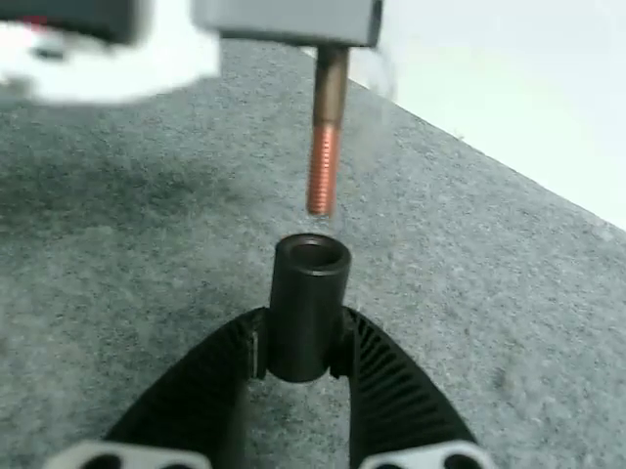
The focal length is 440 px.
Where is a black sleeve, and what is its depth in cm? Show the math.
Pixel: (311, 294)
Endpoints: (298, 382), (315, 234)
Apparent size = sqrt((315 - 298)^2 + (382 - 234)^2) = 149 px
Actual size: about 4.0 cm
Depth = focal length * actual size / apparent size = 440 * 4.0 / 149 = 11.8 cm
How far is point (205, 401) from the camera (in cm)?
8.8
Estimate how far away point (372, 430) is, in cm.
8.4
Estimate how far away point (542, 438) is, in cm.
22.0
